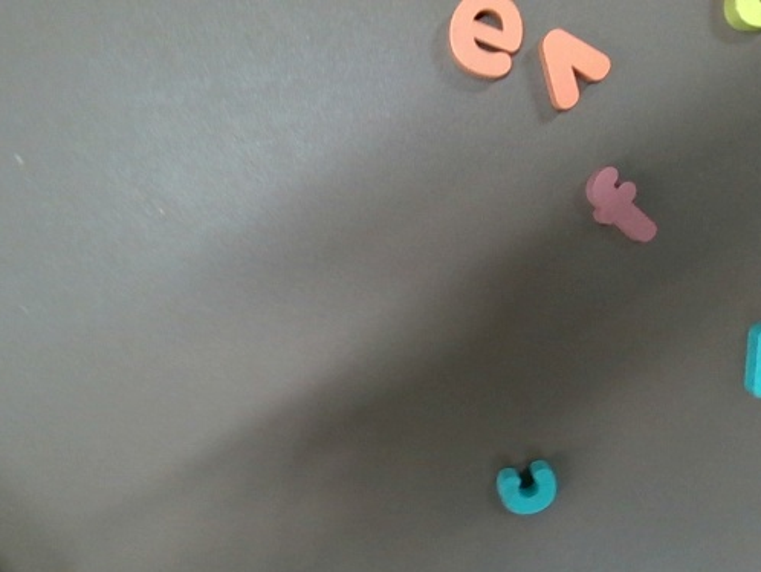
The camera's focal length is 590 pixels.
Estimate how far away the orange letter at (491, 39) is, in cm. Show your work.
Physical size: about 2.5 cm
Endpoints: (450, 39), (521, 39)
Size in pixels = 521 - 450 = 71 px
Distance from the camera = focal length * physical size / size in pixels = 590 * 2.5 / 71 = 20.8 cm
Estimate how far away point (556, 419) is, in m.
0.255
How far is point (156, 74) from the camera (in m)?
0.198
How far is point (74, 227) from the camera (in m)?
0.210
